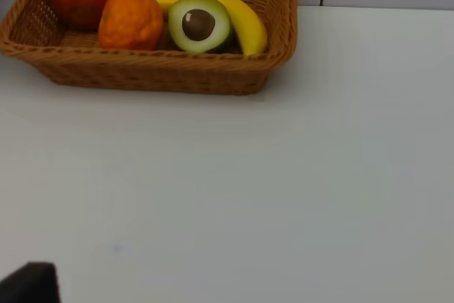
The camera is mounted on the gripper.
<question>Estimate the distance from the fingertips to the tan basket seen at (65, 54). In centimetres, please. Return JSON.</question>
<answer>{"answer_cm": 43.1}</answer>
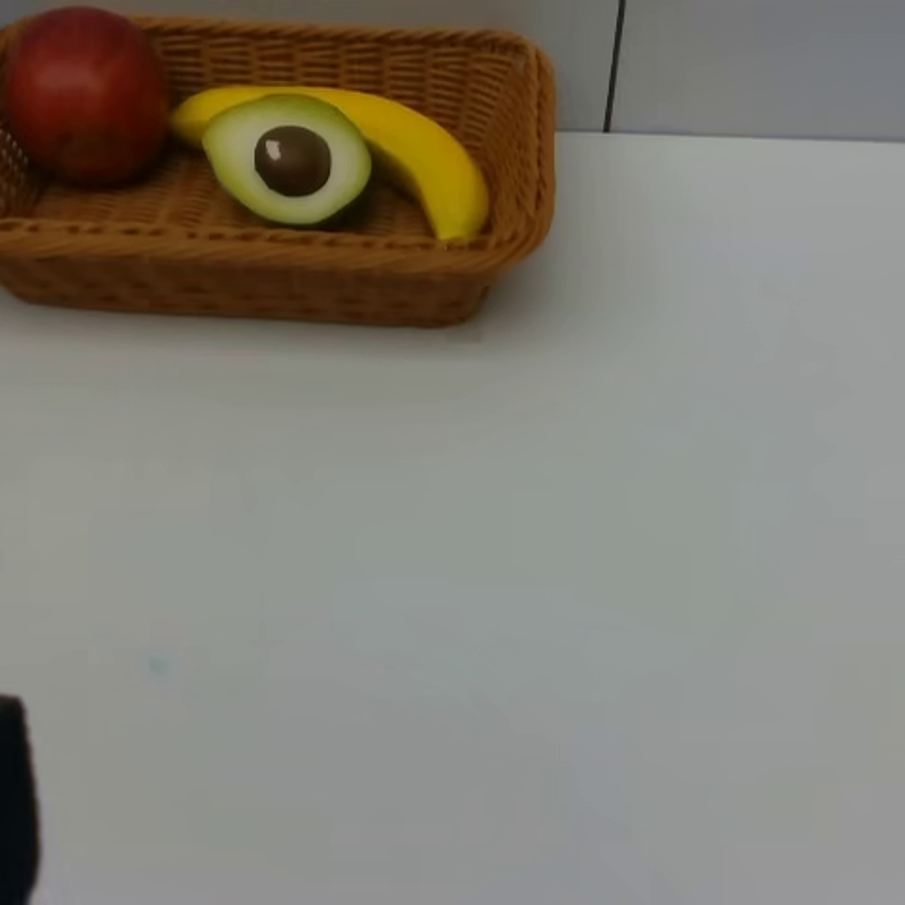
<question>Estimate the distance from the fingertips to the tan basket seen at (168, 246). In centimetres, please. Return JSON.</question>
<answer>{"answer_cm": 40.6}</answer>
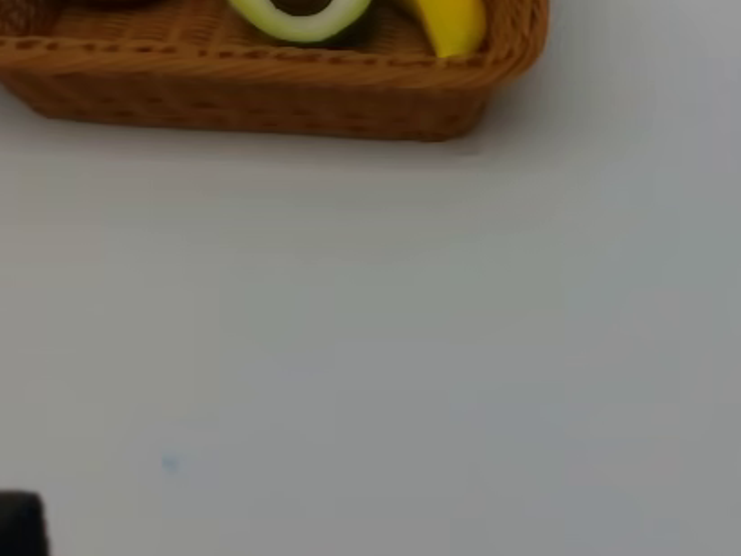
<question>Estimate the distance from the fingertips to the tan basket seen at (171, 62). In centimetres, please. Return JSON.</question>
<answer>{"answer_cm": 40.8}</answer>
